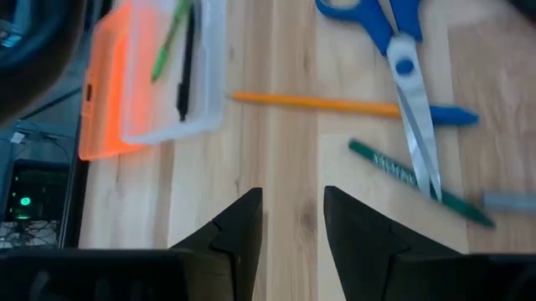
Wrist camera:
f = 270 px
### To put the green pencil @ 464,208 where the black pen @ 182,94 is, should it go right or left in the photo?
left

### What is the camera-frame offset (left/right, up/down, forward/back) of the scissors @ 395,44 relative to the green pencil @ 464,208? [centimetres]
2.3 cm to the left, then 9.8 cm up, then 2.9 cm forward

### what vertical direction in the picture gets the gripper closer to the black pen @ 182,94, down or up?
up

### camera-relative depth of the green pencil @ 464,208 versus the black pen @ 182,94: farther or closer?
closer

